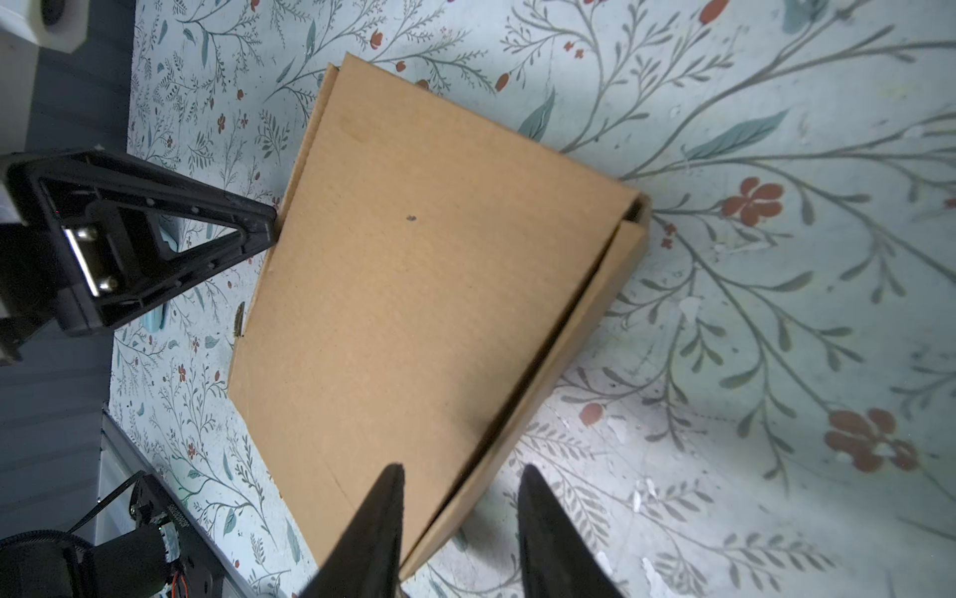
pre-approach fingertip alignment for the box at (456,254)	0.3 centimetres to the left, 4.8 centimetres up
the box camera depth	11.6 centimetres
